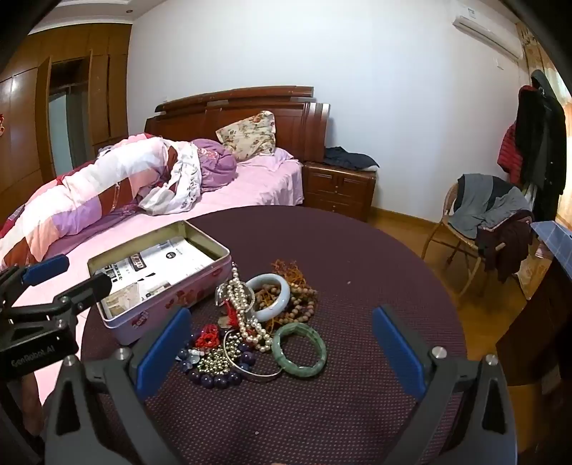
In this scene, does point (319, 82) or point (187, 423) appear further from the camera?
point (319, 82)

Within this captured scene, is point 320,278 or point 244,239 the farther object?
point 244,239

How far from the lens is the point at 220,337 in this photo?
23.0 centimetres

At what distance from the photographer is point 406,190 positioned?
66.90 inches

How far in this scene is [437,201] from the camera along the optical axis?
1623 millimetres

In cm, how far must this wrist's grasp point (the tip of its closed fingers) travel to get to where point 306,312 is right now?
15.4

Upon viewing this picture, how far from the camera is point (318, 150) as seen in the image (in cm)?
154.4

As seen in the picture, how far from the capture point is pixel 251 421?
6.13 inches

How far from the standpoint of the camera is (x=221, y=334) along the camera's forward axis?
0.233 metres

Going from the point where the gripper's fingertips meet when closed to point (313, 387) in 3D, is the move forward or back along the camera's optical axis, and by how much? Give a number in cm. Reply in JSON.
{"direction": "forward", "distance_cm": 6.0}

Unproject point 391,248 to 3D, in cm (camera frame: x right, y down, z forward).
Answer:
(22.7, 0.8, 39.9)

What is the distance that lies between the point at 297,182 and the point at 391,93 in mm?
1154

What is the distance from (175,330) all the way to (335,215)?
0.468m

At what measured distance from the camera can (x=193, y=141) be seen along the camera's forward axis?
3.652ft

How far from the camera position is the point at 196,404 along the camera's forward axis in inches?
6.47

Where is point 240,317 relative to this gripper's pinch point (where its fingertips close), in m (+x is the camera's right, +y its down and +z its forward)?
(-0.044, 0.046, 0.108)

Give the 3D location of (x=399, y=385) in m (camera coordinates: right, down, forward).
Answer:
(0.134, 0.157, 0.180)

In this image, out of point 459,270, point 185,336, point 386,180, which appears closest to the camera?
point 185,336

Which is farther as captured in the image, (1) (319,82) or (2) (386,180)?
(2) (386,180)

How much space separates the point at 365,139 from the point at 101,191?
185.9 cm

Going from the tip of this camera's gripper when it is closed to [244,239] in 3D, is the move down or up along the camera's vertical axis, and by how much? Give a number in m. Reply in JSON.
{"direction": "up", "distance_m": 0.046}

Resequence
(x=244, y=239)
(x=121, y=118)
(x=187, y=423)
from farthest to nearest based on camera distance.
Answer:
(x=121, y=118) > (x=244, y=239) > (x=187, y=423)

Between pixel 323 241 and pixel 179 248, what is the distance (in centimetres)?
27.0

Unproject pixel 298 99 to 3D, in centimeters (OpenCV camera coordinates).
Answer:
(16.2, -118.9, 150.7)

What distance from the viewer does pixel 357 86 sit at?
138.0cm

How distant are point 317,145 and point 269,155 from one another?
384 millimetres

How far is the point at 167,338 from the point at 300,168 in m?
1.575
